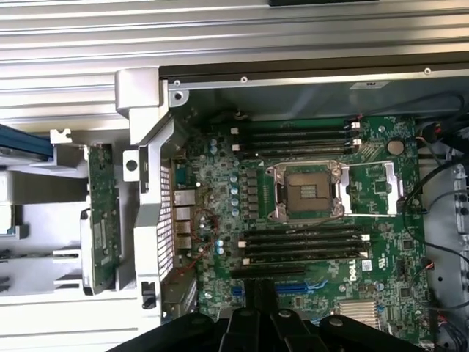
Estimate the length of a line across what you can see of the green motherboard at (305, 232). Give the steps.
True size ≈ 26.4 cm
Endpoints: (191, 235), (404, 230)
Size in pixels = √((404 − 191)² + (235 − 230)²) = 213 px
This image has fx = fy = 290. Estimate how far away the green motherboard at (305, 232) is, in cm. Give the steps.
Depth = focal length × true size ÷ size in pixels = 290 × 26.4 ÷ 213 = 35.9 cm
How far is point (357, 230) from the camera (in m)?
0.349
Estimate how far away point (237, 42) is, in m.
0.389
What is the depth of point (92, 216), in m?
0.296
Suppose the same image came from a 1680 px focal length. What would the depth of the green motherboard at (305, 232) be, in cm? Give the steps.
Depth = focal length × true size ÷ size in pixels = 1680 × 26.4 ÷ 213 = 208.2 cm
